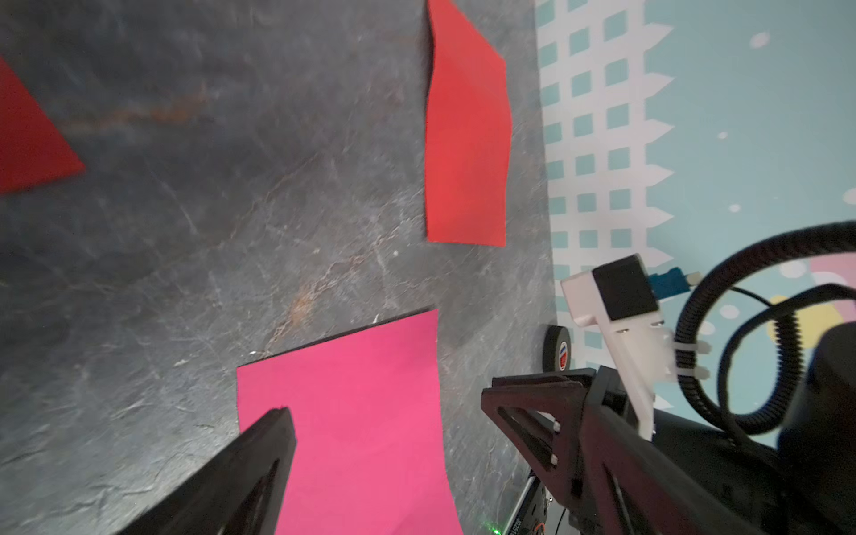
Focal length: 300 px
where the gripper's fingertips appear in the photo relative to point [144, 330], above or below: Below.
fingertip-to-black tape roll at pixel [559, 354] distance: 0.433 meters.
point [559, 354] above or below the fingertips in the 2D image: Above.
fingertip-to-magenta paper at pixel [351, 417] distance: 0.120 meters.
